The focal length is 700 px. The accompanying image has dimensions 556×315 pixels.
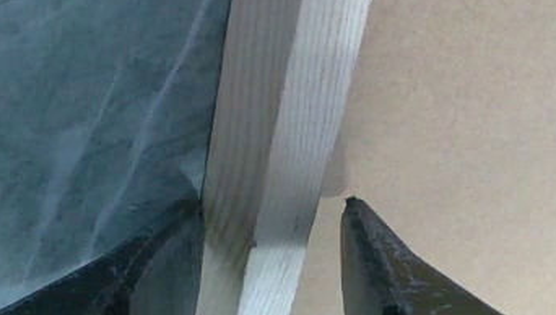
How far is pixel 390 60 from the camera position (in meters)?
0.152

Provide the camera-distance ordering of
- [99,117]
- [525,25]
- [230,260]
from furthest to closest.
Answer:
[525,25], [230,260], [99,117]

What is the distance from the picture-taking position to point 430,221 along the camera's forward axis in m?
0.203

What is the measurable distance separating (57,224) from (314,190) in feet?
0.167

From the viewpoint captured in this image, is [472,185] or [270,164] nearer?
[270,164]

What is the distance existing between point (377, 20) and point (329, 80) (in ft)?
0.068

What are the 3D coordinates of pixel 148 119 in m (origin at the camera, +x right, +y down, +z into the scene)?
(-0.024, -0.007, 0.132)

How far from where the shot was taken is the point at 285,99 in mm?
128

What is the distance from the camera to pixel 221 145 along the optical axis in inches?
5.54

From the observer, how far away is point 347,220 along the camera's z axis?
0.130 m

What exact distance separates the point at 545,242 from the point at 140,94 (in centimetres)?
18.1

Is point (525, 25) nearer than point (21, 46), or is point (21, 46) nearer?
point (21, 46)

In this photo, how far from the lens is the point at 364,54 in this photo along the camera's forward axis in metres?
0.146

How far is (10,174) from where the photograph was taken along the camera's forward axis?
0.123 metres

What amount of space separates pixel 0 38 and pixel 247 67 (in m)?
0.043

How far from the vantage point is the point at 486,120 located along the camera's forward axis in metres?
0.190

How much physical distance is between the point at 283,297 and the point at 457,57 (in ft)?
0.229

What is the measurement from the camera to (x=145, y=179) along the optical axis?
0.140m

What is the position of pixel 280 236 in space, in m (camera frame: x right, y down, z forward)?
(0.001, 0.016, 0.149)

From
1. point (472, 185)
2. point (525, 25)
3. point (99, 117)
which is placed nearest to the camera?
point (99, 117)

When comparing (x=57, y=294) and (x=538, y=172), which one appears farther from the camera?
(x=538, y=172)

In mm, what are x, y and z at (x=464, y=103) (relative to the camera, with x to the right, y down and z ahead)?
(48, -14, 179)

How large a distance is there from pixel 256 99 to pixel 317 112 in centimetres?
1.2
